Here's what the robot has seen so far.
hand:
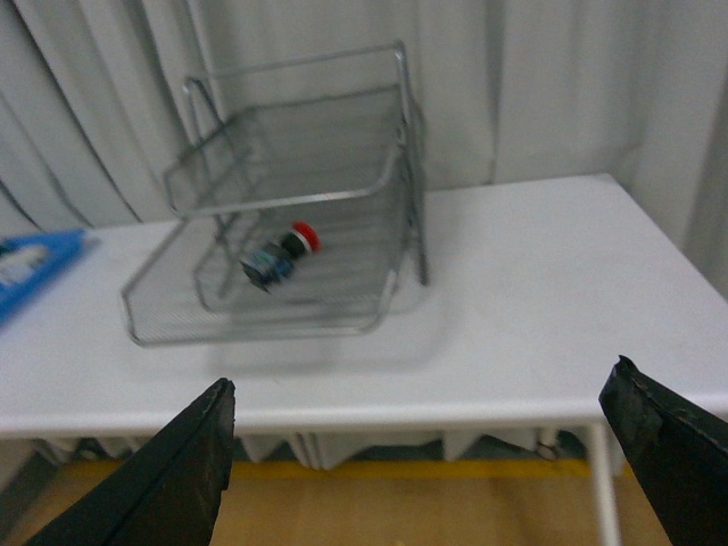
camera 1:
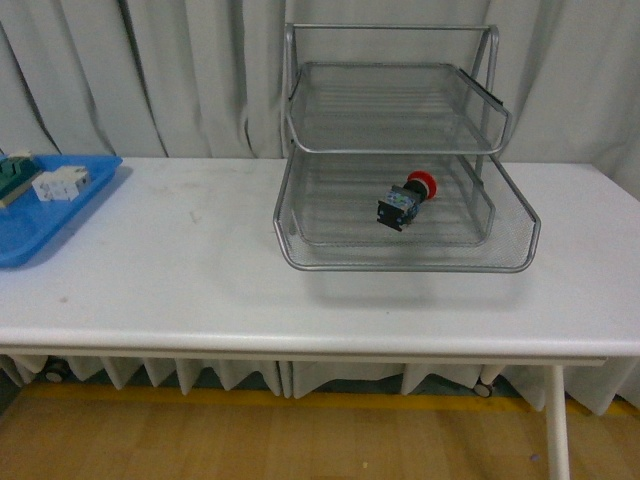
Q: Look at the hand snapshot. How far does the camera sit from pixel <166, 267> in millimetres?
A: 498
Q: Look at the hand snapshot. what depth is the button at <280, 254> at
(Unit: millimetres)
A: 457
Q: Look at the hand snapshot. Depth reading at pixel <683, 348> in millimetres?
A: 429
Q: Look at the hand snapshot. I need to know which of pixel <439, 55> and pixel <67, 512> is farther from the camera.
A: pixel <439, 55>
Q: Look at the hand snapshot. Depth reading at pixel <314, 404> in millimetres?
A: 445
